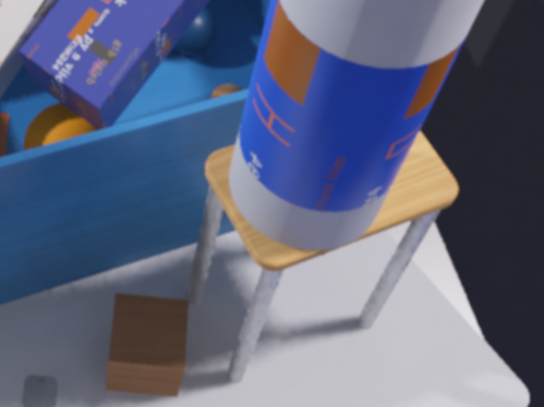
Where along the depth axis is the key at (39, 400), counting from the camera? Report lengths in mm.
665 millimeters
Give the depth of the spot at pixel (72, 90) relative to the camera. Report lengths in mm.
645 millimeters
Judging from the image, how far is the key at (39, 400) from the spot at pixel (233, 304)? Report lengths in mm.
155 millimeters
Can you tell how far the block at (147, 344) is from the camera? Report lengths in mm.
651 millimeters
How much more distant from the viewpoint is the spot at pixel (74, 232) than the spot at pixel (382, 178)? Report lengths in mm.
143 millimeters
